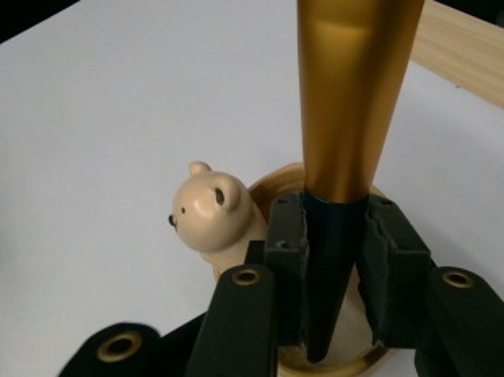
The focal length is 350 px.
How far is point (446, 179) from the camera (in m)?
0.210
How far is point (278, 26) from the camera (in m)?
0.315
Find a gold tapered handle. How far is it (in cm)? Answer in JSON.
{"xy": [356, 33], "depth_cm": 5.7}
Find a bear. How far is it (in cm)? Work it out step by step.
Position in the image: (215, 218)
Opposite edges: (184, 243), (245, 187)
Size in the image = √((245 − 184)² + (243 − 187)²) = 83 px
True size ≈ 2.6 cm
Depth = focal length × true size / size in the image = 350 × 2.6 / 83 = 11.0 cm
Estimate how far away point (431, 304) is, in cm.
6.7
